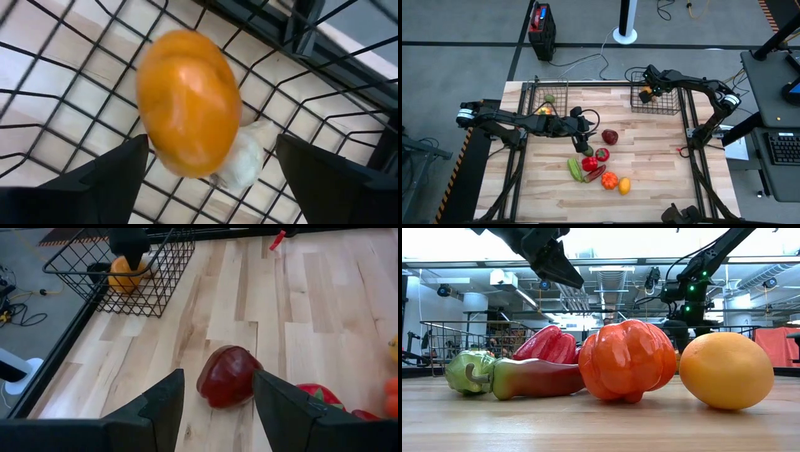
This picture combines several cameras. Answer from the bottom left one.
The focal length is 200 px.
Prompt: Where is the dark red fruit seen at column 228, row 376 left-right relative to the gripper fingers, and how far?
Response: 2.2cm to the right

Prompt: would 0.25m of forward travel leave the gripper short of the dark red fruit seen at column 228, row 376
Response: no

